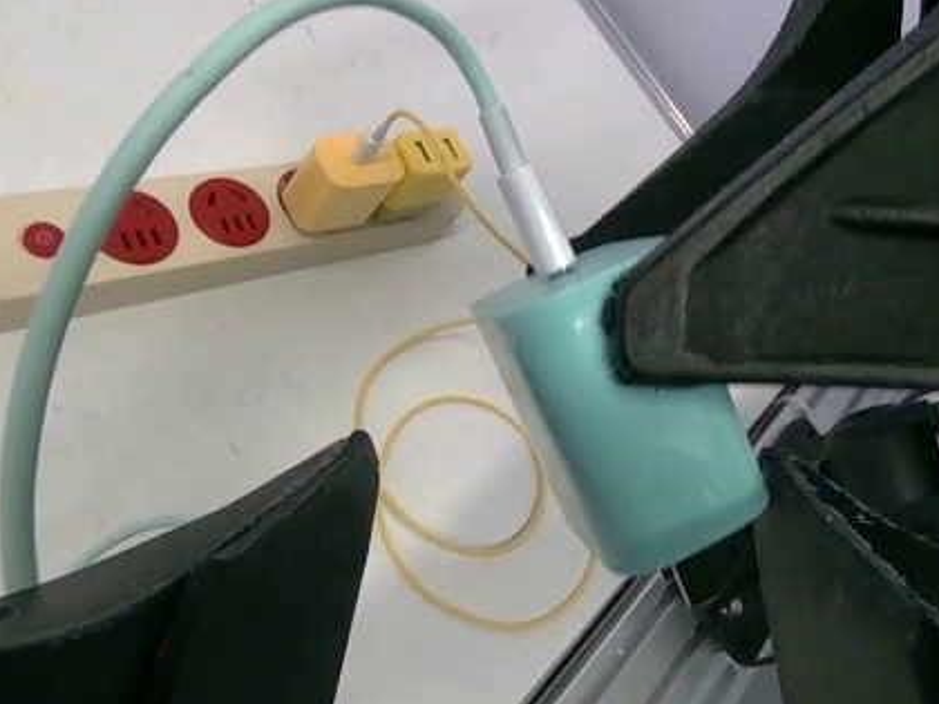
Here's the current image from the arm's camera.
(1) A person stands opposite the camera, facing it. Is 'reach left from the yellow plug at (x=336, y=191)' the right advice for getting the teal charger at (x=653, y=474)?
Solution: Yes.
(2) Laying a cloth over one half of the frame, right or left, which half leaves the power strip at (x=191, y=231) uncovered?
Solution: Right.
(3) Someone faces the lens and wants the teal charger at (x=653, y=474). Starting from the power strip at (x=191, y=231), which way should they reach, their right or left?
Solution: Left.
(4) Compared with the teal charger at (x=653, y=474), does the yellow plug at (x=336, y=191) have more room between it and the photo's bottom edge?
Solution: Yes.
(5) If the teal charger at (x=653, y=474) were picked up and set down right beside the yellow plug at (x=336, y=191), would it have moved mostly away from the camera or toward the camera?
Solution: Away from the camera.
